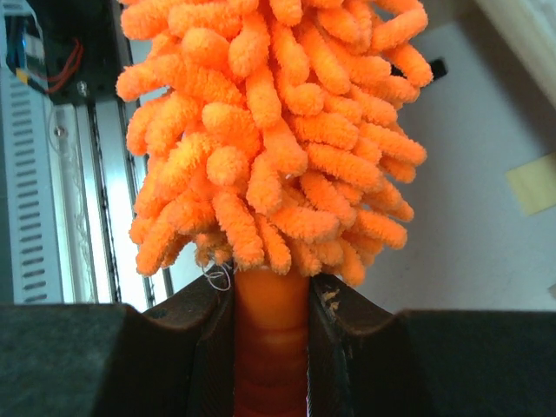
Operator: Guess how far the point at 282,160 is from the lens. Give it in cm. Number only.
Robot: 8.7
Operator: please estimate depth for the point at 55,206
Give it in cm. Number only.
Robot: 32.0
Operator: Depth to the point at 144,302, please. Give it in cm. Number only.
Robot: 30.4
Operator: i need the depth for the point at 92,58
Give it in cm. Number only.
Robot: 35.6
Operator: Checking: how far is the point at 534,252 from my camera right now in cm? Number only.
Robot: 34.8
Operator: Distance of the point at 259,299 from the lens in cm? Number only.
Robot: 10.3
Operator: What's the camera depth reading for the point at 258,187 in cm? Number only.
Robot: 8.7
